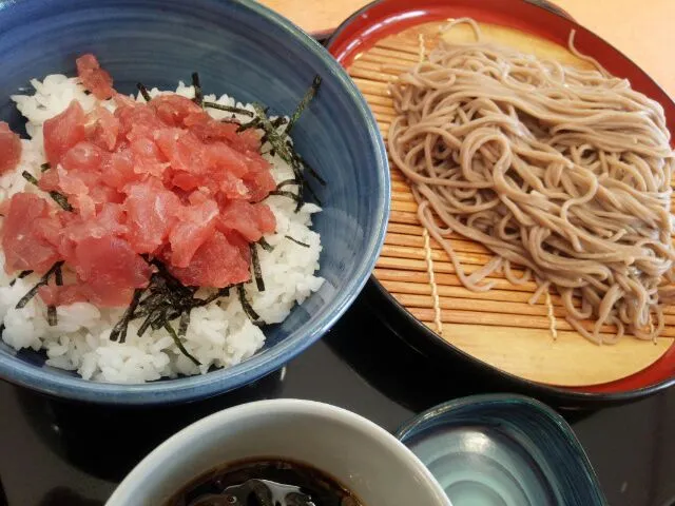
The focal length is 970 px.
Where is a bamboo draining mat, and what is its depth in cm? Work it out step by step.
Pixel: (504, 305)
Edge pixels: (374, 45), (552, 384)
Size in pixels = sqrt((552 - 374)^2 + (384 - 45)^2) = 383 px
Actual size: about 17.5 cm
Depth = focal length * actual size / size in pixels = 970 * 17.5 / 383 = 44.3 cm
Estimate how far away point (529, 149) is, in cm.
49.8
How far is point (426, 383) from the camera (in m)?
0.414
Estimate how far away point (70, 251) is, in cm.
35.1
